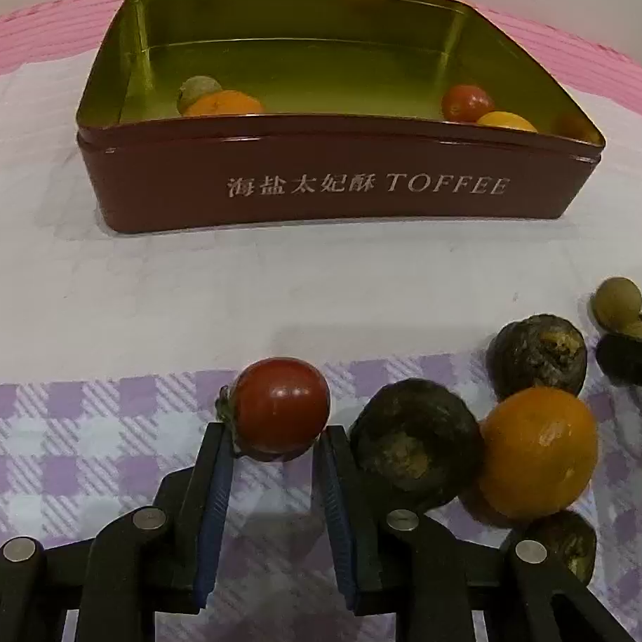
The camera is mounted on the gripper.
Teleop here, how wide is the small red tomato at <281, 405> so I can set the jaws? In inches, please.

1.2

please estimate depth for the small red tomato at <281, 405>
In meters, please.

0.111

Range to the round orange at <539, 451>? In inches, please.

3.8

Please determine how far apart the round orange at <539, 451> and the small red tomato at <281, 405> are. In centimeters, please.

7.2

